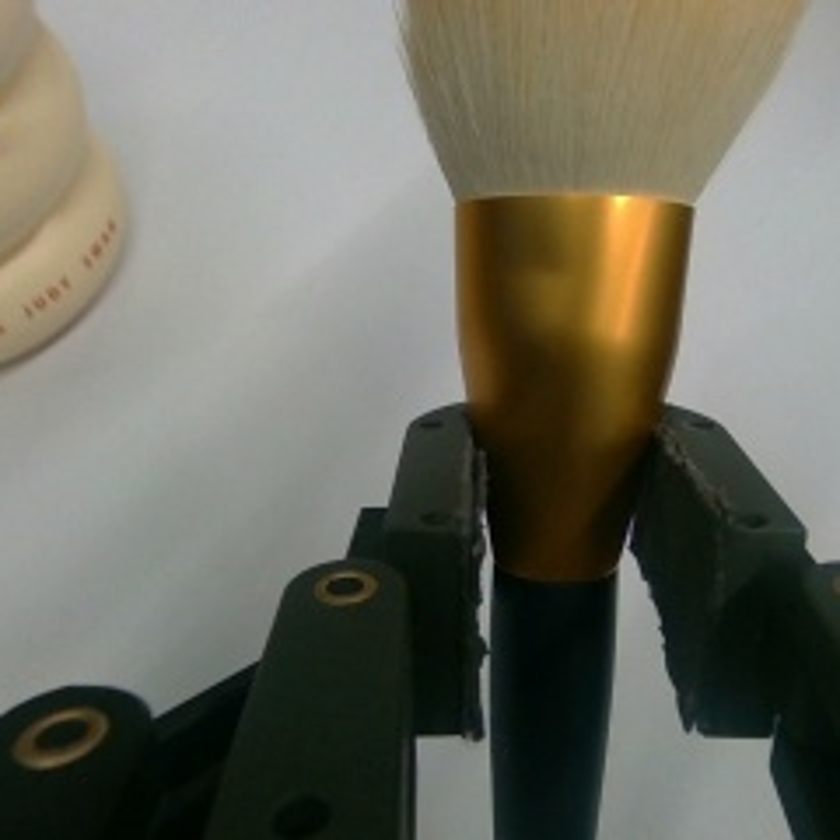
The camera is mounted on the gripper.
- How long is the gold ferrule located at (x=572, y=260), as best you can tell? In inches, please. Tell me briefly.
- Taking its longest dimension, the gold ferrule located at (x=572, y=260) measures about 2 in.
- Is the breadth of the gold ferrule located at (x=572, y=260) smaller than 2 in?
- Yes.
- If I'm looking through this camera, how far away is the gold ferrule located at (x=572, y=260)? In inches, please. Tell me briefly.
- The camera is separated from the gold ferrule located at (x=572, y=260) by 3 in.
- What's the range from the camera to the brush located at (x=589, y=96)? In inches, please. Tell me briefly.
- The brush located at (x=589, y=96) appears at a camera distance of 3 in.
